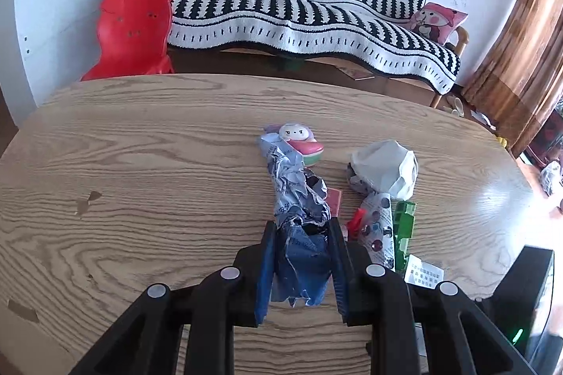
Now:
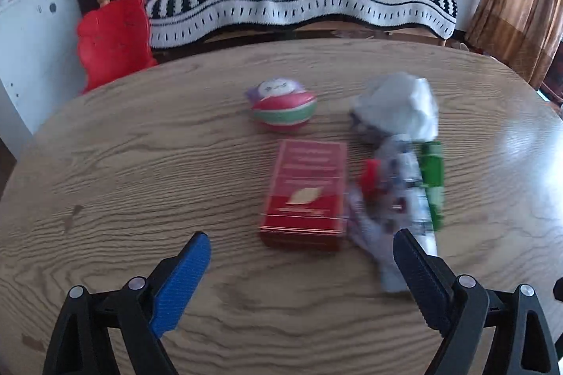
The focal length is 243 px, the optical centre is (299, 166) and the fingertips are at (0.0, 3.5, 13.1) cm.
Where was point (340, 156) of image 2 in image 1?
[335, 199]
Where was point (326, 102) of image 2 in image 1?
[329, 149]
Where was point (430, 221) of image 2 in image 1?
[394, 261]
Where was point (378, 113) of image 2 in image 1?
[370, 172]
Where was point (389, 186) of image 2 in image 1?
[369, 230]
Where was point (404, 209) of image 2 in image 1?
[377, 248]
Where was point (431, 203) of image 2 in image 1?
[398, 250]
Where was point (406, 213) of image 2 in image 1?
[379, 252]
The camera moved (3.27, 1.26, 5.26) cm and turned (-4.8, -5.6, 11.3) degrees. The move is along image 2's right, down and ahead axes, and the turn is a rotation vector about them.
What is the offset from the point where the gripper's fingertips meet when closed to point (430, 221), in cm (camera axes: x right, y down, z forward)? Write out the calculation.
In image 1: (394, 261)
Lens distortion: too large to triangulate
Depth by eye ~ 14.7 cm
Right of the camera ~ 9.1 cm
Down from the camera ~ 3.8 cm
From the fingertips = (right, down, depth) - fingertips = (9.1, 3.8, 14.7) - (0.0, 3.5, 13.1) = (9.1, 0.3, 1.6) cm
Between the fingers? no
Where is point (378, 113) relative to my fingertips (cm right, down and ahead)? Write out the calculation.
In image 1: (370, 172)
Lens distortion: too large to triangulate
Depth by eye ~ 19.4 cm
Right of the camera ~ 6.7 cm
Down from the camera ~ -4.5 cm
From the fingertips = (right, down, depth) - fingertips = (6.7, -4.5, 19.4) - (0.0, 3.5, 13.1) = (6.7, -8.0, 6.3) cm
Between the fingers? no
